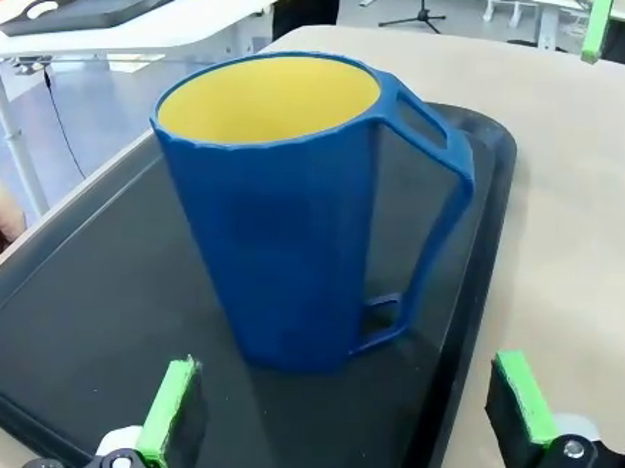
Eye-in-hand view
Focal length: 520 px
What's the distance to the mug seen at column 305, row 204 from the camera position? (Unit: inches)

6.0 in.

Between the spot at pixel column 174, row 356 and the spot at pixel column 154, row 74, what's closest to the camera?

The spot at pixel column 174, row 356.

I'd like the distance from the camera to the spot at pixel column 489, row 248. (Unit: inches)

10.2 in.

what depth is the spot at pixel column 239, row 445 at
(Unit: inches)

7.6 in.

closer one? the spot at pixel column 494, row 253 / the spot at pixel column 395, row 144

The spot at pixel column 494, row 253.

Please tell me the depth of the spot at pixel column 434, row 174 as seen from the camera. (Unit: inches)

13.1 in.

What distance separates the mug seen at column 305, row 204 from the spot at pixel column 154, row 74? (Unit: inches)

123.4 in.

